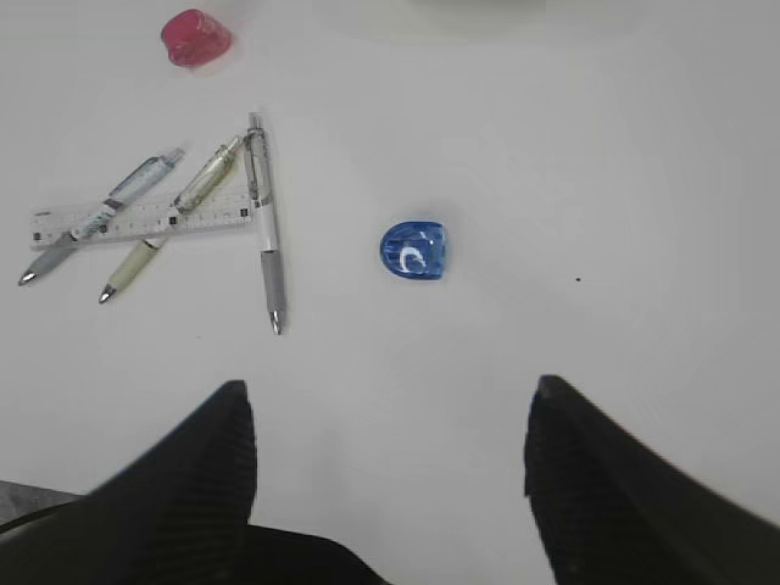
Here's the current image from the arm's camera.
After img = np.flipud(img), which side of the glossy blue oval pencil sharpener at pixel 412,249 is the white pen at pixel 256,143 on, left or right? -> Left
Pushing it away from the image centre, which direction does the white pen at pixel 256,143 go: right or left? -> Left
